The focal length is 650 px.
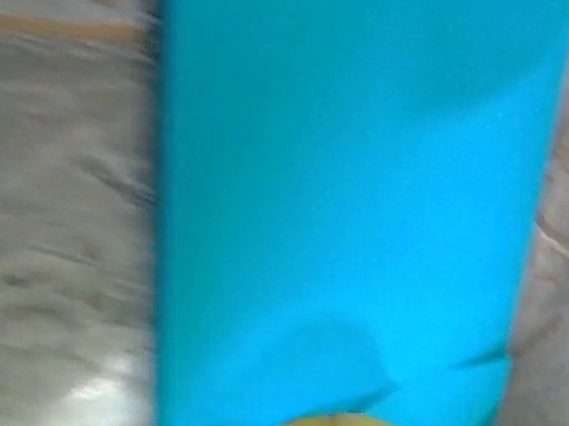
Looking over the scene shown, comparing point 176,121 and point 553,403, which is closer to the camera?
point 176,121

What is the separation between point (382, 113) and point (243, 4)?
36 mm

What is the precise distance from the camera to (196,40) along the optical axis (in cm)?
9.8

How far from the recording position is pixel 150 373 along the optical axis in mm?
108

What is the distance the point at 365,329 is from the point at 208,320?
0.126ft

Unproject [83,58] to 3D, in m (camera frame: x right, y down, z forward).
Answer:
(-0.027, -0.021, 0.090)

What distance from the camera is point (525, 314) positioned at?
0.174 m

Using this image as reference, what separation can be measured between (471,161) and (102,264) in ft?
0.268

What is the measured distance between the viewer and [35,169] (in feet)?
0.295

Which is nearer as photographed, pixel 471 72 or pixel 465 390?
pixel 471 72

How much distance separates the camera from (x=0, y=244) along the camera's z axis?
0.293 ft

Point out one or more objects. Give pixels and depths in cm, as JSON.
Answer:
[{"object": "sheet", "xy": [344, 140], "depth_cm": 11.9}]

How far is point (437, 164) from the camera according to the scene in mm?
134

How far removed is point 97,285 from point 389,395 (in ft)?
0.247

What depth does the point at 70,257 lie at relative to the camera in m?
0.096

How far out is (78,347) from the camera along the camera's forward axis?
100 millimetres

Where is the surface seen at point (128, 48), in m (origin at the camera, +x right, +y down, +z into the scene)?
(-0.022, -0.023, 0.093)

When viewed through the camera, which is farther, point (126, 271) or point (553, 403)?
point (553, 403)
